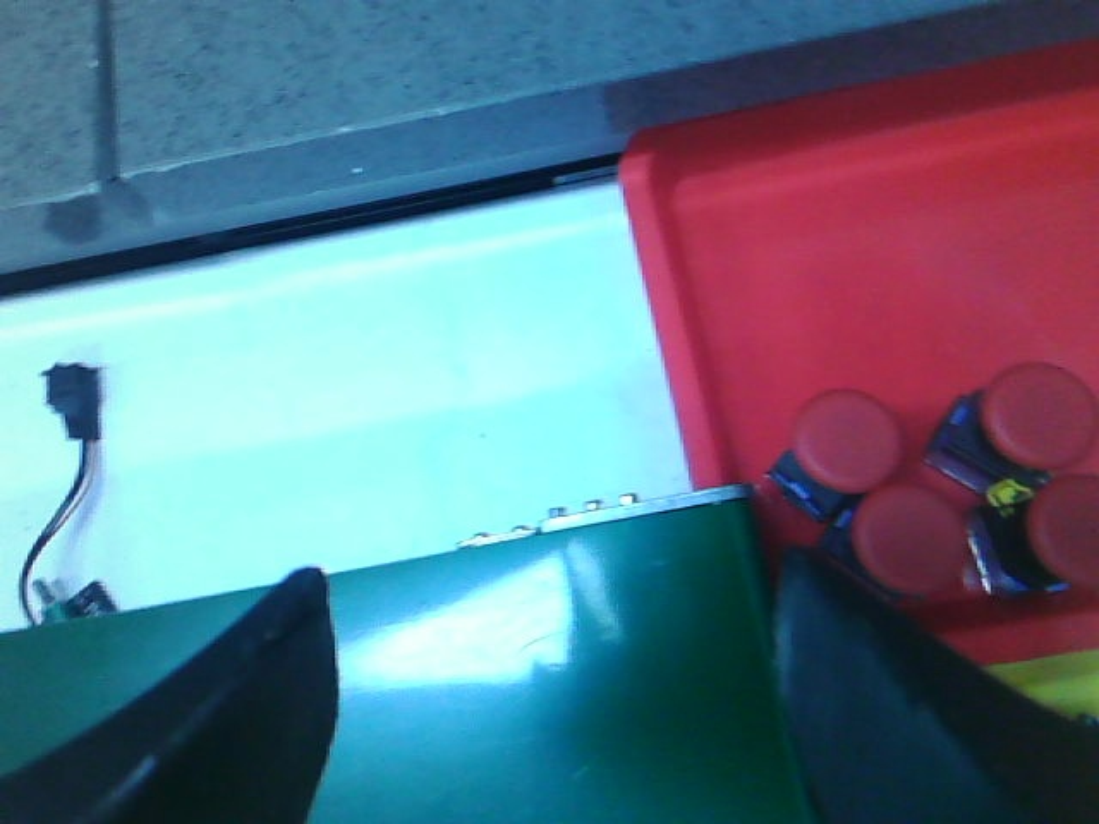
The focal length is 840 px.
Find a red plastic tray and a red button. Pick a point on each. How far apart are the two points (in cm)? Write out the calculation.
Red plastic tray: at (886, 239), depth ≈ 39.2 cm
Red button: at (845, 433), depth ≈ 29.9 cm
Offset in the image plane ≈ 10.0 cm
Depth offset = 39.2 − 29.9 = 9.3 cm
Distance = √(offset in the image plane² + depth offset²) = √(10.0² + 9.3²) = 13.7 cm
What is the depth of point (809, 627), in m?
0.100
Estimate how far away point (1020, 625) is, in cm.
32.0
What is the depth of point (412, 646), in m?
0.308
